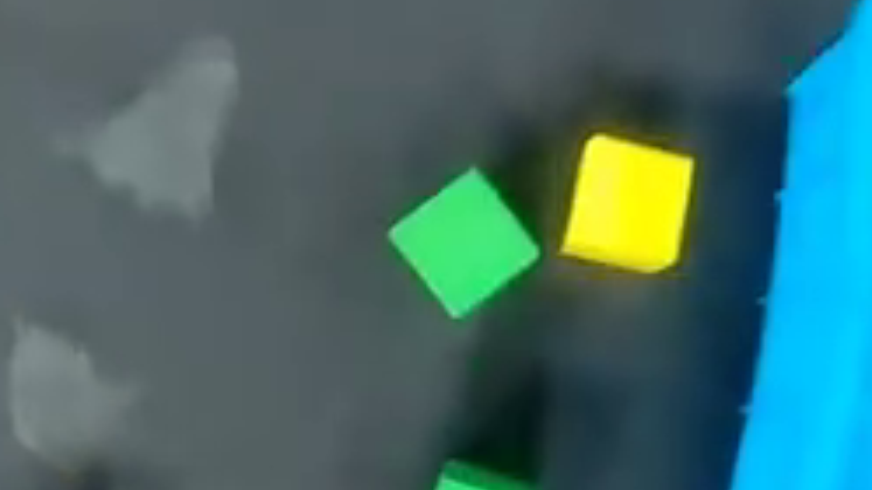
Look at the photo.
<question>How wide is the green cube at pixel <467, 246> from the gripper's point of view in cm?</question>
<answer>roughly 2.8 centimetres</answer>
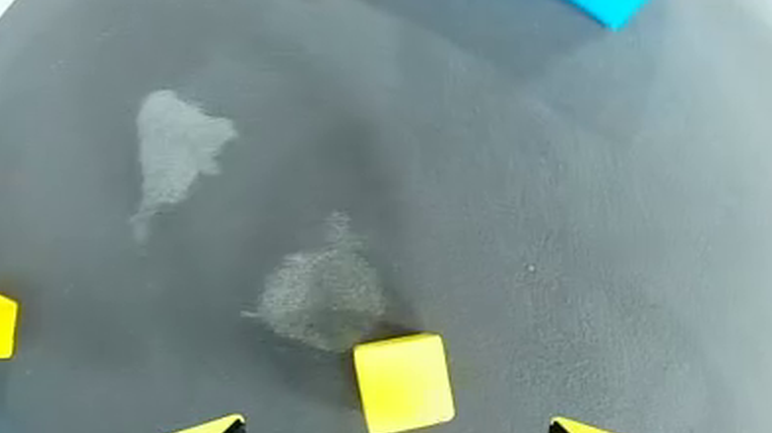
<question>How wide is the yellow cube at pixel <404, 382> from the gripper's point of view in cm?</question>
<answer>roughly 2.9 centimetres</answer>
